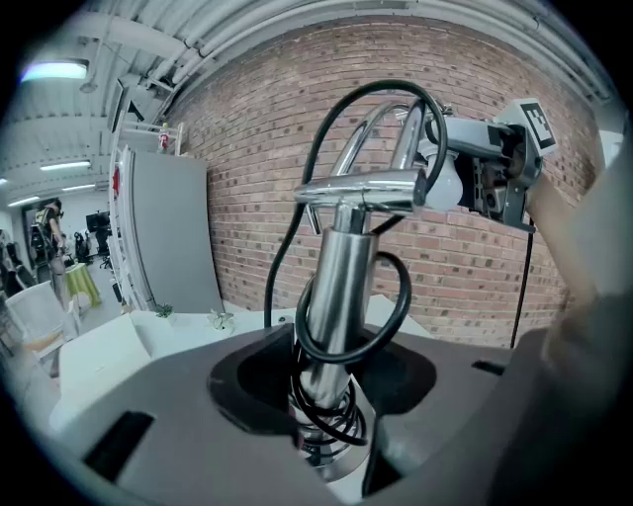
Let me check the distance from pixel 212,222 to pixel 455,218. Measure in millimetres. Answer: Somewhere around 1521 millimetres.
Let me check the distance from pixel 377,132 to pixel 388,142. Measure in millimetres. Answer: Somewhere around 68 millimetres.
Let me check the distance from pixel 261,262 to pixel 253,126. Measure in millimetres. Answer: Somewhere around 861 millimetres.
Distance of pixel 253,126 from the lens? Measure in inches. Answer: About 28.0 inches.
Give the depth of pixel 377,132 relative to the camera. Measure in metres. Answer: Pixel 377,132 sits about 0.538 metres away.
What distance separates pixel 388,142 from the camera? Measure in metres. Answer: About 0.536 metres from the camera.
